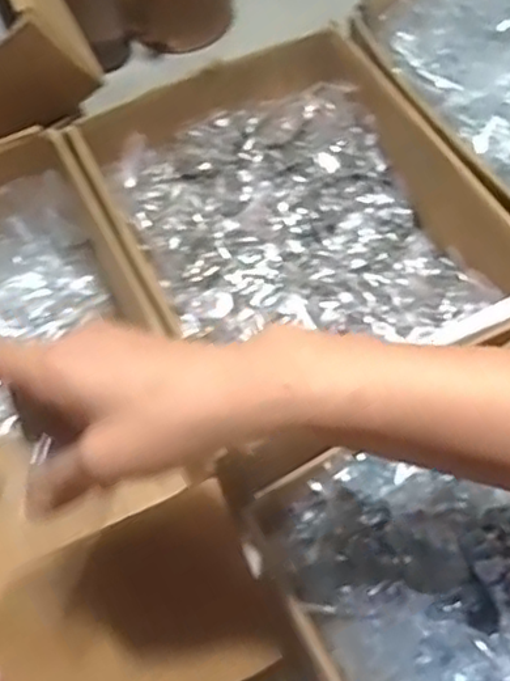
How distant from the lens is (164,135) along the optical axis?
669mm

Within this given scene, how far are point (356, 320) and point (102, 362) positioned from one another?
334mm

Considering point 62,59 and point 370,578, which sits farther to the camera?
point 62,59

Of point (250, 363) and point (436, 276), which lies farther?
point (436, 276)

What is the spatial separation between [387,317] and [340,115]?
17.9cm

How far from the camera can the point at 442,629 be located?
421 millimetres

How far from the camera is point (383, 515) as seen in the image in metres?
0.448

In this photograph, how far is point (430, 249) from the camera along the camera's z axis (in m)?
0.664

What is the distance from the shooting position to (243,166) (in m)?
0.677

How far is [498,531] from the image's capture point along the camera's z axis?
0.431 meters

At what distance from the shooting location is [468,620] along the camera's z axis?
0.420 meters

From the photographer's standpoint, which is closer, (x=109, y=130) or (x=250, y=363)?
(x=250, y=363)

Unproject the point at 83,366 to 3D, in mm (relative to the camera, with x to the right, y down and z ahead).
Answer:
(-74, 11, 340)

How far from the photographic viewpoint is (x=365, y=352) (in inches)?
12.99

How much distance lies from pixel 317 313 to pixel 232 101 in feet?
0.635

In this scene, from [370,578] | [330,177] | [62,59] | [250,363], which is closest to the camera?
[250,363]

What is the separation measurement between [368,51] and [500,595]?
1.427 ft

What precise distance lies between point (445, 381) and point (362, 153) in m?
0.379

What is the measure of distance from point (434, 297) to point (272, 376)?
0.333 m

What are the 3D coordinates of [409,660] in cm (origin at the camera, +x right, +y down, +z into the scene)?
(8.1, 16.7, 41.7)

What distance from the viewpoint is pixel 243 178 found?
2.176 ft

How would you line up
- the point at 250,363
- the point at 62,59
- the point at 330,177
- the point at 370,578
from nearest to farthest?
the point at 250,363
the point at 370,578
the point at 62,59
the point at 330,177

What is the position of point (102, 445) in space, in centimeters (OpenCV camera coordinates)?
(-6.3, 4.4, 33.1)
